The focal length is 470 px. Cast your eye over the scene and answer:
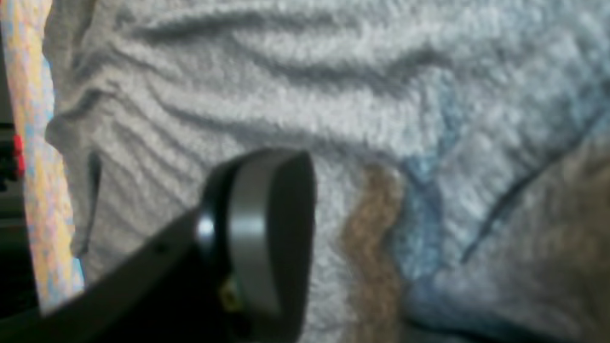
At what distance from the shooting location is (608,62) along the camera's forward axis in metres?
0.072

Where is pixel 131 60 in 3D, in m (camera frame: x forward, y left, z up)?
(0.334, 0.107, 0.070)

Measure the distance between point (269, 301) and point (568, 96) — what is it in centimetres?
6.6

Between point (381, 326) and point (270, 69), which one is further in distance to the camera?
point (270, 69)

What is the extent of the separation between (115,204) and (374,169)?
0.304 meters

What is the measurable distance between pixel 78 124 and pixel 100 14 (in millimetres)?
120

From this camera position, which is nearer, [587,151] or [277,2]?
[587,151]

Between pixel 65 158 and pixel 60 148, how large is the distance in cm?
1.8

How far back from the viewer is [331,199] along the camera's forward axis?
0.159m

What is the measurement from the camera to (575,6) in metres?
0.091

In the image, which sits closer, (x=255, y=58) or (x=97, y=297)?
(x=97, y=297)

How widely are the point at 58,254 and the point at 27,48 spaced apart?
12.35 inches

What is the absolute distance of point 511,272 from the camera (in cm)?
8.2

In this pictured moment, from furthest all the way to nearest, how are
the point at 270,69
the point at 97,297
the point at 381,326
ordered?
the point at 270,69 → the point at 381,326 → the point at 97,297

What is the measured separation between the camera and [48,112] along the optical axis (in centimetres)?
66.9

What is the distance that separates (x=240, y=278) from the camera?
0.283 feet

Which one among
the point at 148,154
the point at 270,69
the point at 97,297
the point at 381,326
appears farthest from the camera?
the point at 148,154

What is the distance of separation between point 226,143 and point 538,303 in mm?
173

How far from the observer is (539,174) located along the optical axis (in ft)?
0.272

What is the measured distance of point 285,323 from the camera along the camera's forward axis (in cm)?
9.0

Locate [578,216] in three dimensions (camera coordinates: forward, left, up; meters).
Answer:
(0.074, -0.048, -0.008)

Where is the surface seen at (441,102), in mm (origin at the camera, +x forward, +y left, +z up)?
(121, -36, 18)

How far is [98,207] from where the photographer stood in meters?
0.436
